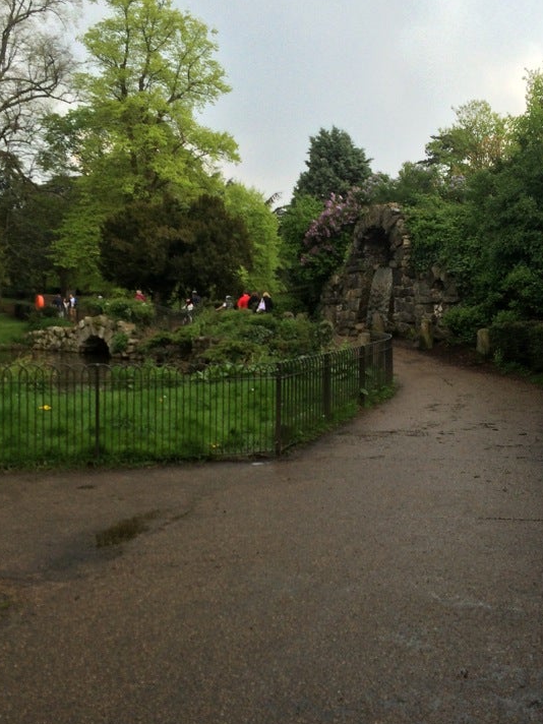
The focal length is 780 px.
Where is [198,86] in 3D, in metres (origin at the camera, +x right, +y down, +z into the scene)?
(-3.48, -13.16, 36.81)

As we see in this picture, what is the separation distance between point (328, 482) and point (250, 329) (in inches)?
425

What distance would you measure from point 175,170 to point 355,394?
2367cm

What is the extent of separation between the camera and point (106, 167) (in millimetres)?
35859

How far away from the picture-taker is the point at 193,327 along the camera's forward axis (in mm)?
21298

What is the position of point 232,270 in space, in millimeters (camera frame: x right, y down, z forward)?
(-1522, -3552, 30306)

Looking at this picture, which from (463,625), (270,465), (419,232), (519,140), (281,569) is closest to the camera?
(463,625)

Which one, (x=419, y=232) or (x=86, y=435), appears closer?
(x=86, y=435)

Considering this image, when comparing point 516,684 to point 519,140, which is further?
point 519,140

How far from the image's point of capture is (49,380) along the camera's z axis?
10603 mm

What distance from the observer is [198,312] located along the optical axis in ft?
83.2

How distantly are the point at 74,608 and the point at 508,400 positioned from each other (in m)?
11.1

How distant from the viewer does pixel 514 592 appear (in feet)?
17.5

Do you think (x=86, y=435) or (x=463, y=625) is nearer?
(x=463, y=625)

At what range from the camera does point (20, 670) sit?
4284 mm

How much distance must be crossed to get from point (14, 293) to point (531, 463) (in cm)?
4918

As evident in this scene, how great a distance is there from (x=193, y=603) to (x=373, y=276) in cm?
2705

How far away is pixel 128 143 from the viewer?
3454cm

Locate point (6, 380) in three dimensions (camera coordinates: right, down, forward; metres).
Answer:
(-3.72, 0.26, 11.09)

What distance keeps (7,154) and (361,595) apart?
37.4 metres

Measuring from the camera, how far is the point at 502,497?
7.88 meters

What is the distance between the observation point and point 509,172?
20706 millimetres

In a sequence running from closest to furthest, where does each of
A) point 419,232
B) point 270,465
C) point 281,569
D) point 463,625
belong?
point 463,625 → point 281,569 → point 270,465 → point 419,232
